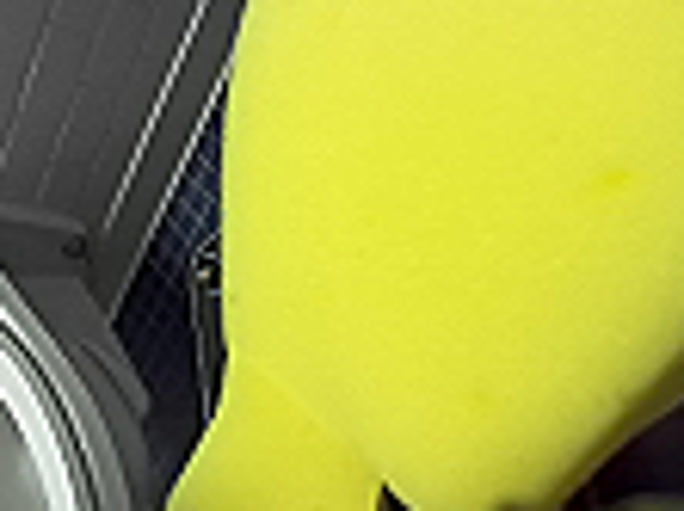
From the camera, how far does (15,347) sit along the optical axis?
70.2 cm

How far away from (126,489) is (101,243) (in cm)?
61.1

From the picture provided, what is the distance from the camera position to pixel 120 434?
0.667 m

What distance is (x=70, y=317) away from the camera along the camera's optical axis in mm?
959

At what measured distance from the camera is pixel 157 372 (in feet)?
3.889

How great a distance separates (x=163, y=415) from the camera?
1.172 meters

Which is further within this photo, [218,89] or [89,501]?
[218,89]

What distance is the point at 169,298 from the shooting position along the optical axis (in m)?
1.164

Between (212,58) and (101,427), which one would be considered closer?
(101,427)

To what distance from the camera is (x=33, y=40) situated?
818 mm

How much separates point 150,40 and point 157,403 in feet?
2.449

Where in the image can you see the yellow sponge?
[520,224]

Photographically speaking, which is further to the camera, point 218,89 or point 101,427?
point 218,89

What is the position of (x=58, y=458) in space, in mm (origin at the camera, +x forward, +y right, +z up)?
(626, -331, -238)

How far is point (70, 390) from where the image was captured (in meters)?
0.669

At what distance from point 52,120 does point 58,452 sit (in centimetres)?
55.9

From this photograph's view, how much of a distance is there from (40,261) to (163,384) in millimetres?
366

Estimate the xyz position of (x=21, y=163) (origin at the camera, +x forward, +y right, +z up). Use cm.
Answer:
(90.9, -54.3, 15.7)
